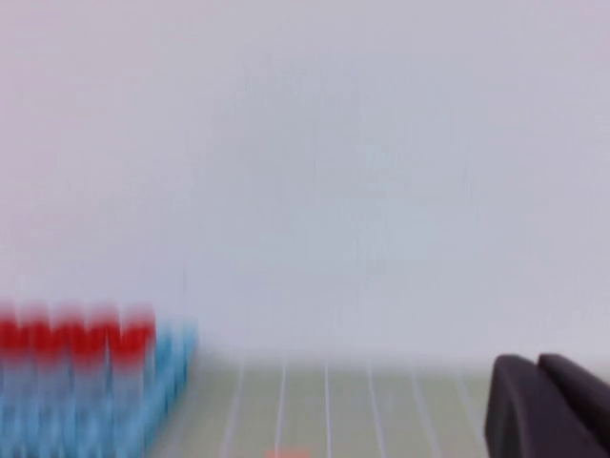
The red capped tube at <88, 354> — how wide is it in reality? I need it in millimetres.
28 millimetres
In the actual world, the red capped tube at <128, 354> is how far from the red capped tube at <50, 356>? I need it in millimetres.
67 millimetres
